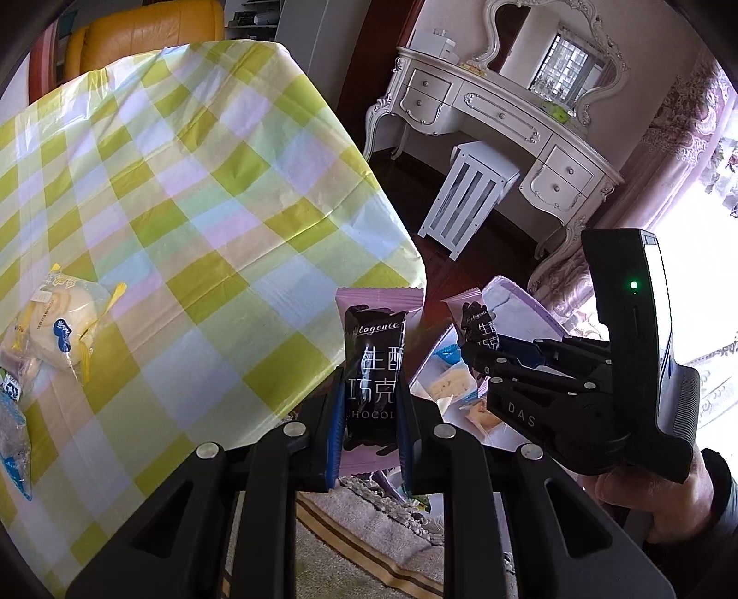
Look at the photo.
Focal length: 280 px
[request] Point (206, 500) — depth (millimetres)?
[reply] It's 47 mm away.
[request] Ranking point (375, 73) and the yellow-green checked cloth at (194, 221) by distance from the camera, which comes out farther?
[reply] The more distant is point (375, 73).
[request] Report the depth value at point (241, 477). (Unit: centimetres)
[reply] Roughly 6.3 cm from the viewpoint.
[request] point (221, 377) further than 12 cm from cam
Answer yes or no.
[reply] Yes
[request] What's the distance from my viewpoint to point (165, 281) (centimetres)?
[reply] Depth: 19.5 cm.
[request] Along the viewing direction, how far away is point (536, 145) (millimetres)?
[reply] The camera is 906 mm from point (536, 145).
